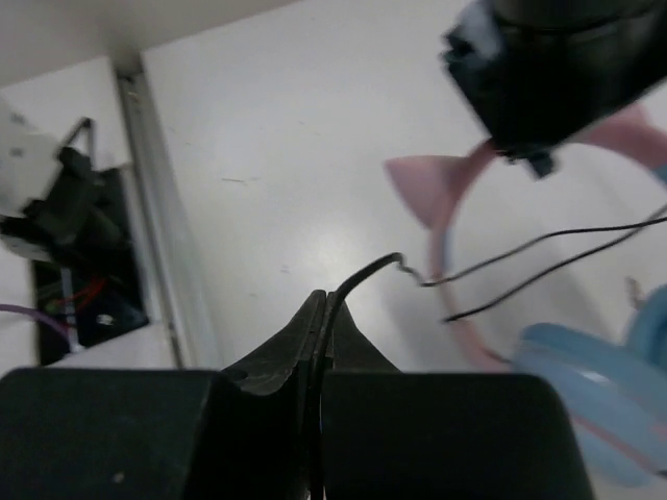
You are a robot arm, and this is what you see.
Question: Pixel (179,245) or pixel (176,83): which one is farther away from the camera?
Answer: Pixel (176,83)

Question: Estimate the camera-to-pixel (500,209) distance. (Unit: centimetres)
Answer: 43cm

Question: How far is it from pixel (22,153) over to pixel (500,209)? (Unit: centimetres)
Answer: 42cm

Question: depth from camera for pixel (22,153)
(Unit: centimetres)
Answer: 28cm

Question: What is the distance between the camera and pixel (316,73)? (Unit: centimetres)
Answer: 52cm

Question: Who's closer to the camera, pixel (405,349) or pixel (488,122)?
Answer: Pixel (488,122)

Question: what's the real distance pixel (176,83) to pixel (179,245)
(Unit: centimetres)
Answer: 23cm

